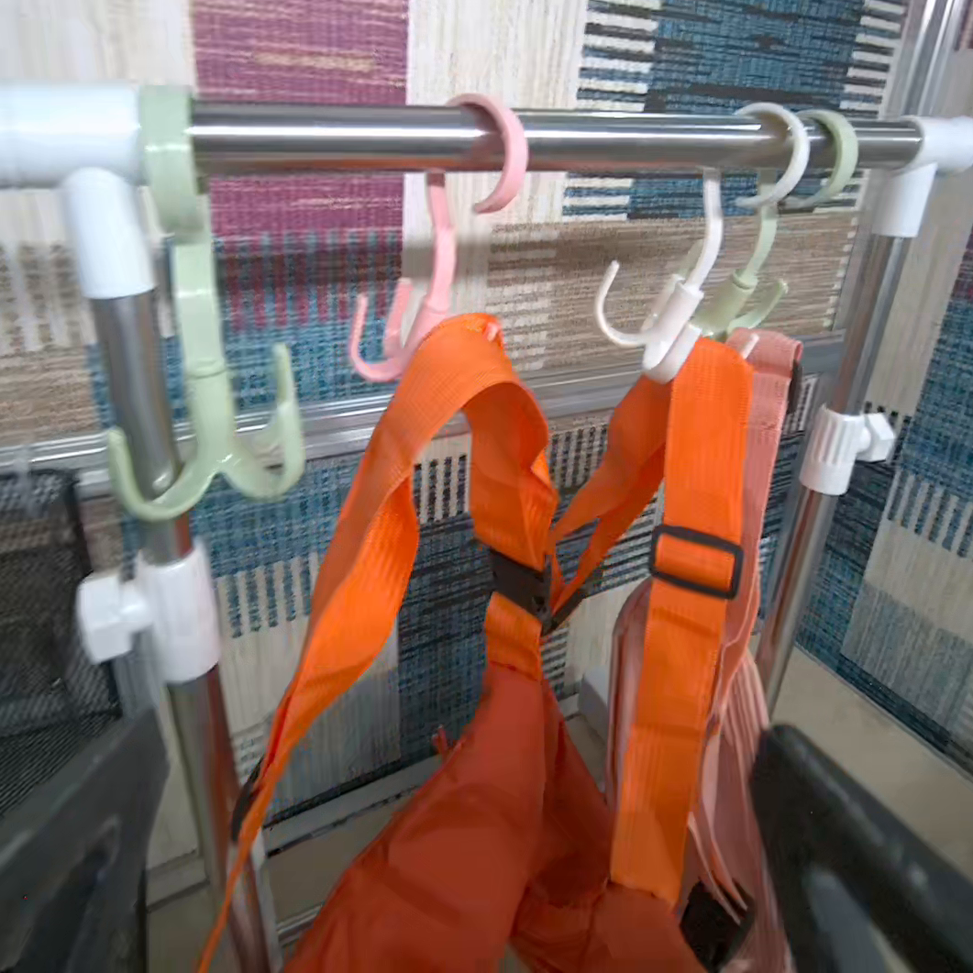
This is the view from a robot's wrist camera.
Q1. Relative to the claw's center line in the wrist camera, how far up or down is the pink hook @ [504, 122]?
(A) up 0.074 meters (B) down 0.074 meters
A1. A

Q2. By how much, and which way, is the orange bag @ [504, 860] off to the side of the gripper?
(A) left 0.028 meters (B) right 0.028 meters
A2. B

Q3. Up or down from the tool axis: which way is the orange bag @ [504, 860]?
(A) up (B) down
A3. B

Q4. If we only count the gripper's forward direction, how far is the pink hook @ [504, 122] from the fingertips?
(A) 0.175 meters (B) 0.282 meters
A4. A

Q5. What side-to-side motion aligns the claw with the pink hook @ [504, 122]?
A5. right 0.016 meters

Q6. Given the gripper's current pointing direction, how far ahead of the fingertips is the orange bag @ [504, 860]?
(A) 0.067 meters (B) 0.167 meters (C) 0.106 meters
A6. B

